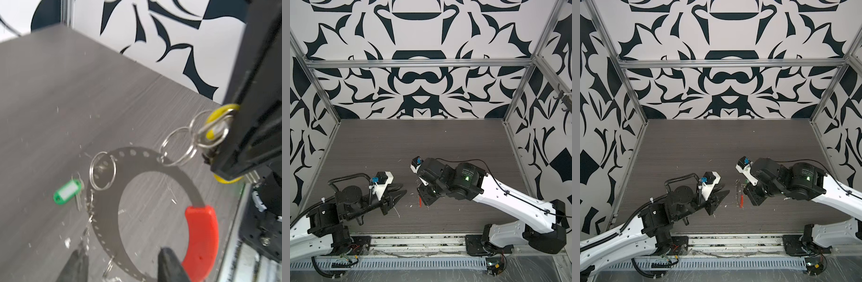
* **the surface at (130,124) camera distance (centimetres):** 53.5
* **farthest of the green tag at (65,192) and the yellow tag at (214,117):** green tag
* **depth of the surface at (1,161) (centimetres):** 39.3
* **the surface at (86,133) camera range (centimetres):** 48.7
